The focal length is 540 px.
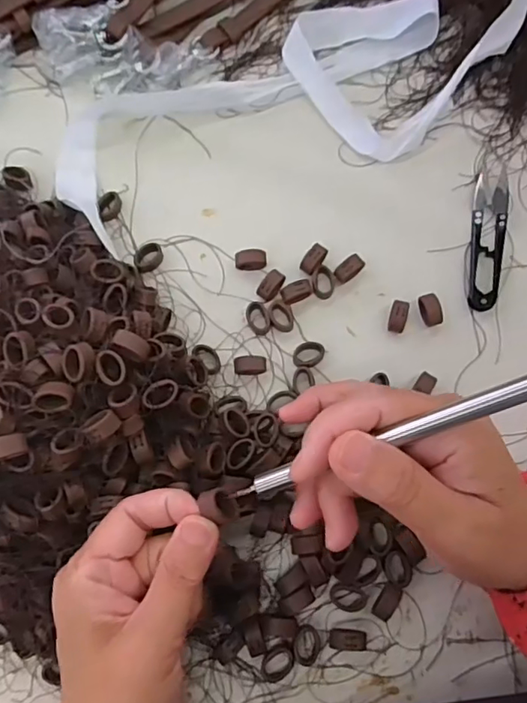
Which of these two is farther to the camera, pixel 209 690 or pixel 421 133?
pixel 421 133

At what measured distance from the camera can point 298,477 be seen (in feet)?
0.695

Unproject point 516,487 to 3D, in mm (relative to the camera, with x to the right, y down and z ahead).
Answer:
(101, 54, 212)

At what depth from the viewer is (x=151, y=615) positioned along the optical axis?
0.742 ft

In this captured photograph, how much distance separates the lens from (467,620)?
0.306 m

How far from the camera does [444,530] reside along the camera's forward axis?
0.200 m

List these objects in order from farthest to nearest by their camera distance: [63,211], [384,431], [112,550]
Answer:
[63,211] > [112,550] > [384,431]

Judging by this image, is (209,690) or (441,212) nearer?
(209,690)

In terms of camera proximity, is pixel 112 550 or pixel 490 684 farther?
pixel 490 684

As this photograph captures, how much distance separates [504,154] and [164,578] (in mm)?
352

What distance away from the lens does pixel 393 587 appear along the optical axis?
0.303m

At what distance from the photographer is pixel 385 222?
37.6 cm

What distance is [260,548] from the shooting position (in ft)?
1.051

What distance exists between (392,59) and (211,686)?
0.437 m

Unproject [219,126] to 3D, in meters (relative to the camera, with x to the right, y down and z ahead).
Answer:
(-0.032, -0.164, 0.400)

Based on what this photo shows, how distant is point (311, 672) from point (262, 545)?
7.5 centimetres

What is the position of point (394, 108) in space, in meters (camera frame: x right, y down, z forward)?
(0.095, -0.175, 0.394)

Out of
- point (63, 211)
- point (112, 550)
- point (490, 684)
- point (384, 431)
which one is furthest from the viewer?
point (63, 211)

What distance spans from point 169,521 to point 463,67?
34.3 cm

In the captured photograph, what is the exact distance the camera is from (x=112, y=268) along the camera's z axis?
0.336 m

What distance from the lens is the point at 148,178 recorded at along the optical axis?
390 millimetres

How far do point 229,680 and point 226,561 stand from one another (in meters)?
0.084

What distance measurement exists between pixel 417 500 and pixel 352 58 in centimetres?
33.8
